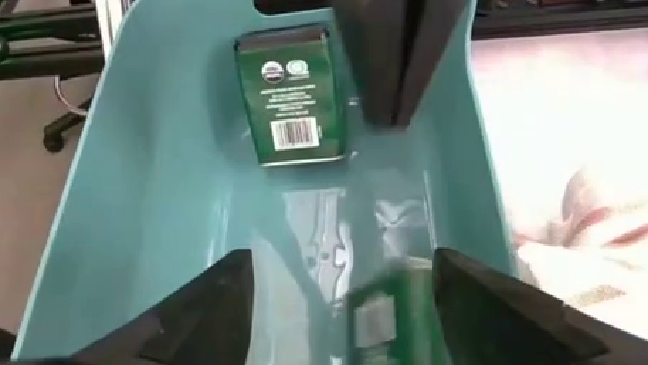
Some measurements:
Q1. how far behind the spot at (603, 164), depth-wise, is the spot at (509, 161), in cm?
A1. 8.1 centimetres

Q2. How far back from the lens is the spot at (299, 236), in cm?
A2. 29.5 centimetres

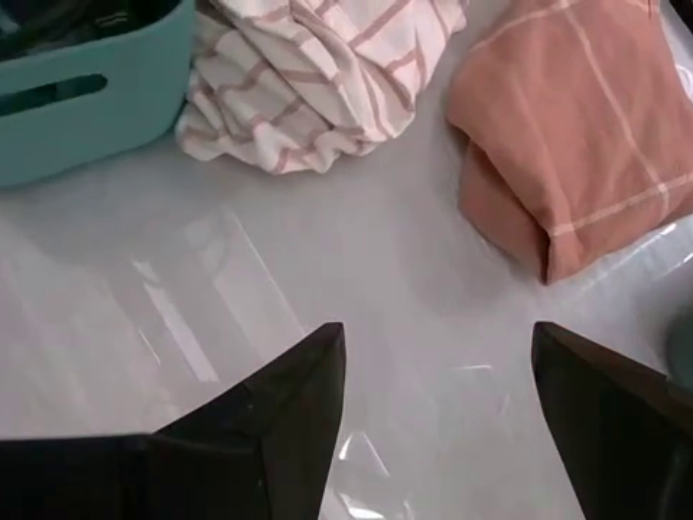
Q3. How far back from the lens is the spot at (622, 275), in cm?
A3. 36.6 centimetres

